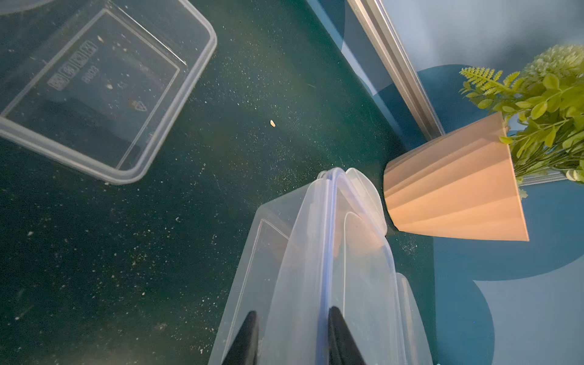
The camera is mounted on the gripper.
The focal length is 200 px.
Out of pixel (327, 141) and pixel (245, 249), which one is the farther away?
pixel (327, 141)
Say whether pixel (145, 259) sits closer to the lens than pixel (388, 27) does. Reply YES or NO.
YES
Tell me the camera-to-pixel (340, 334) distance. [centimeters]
7.5 centimetres
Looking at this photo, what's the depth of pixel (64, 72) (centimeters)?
12.5 centimetres
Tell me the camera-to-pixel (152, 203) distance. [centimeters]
14.7 centimetres
